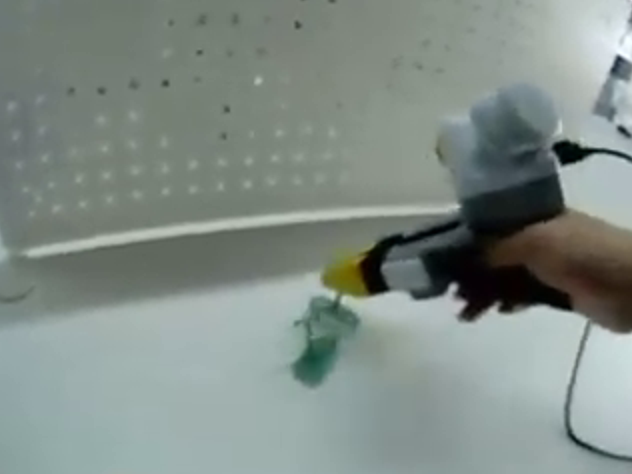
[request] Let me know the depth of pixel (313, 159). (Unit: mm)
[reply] roughly 411 millimeters
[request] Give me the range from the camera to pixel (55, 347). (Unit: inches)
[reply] roughly 10.9 inches
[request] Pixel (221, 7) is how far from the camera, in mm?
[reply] roughly 288 millimeters
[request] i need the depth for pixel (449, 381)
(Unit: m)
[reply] roughly 0.313 meters
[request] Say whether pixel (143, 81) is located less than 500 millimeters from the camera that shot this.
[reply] yes
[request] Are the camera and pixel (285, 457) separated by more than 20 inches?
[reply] no
